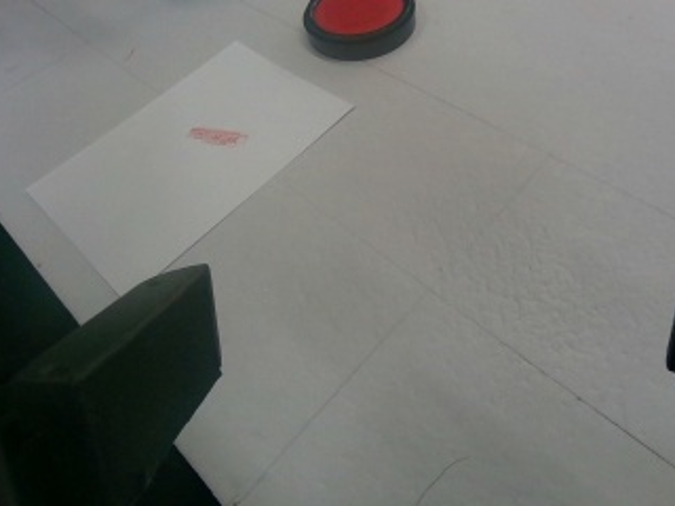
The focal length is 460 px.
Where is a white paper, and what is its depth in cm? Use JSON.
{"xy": [148, 188], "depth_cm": 23.4}
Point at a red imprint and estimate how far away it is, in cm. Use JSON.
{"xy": [218, 138], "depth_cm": 24.9}
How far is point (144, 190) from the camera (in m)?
0.234
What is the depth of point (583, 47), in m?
0.258
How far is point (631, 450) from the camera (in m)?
0.152
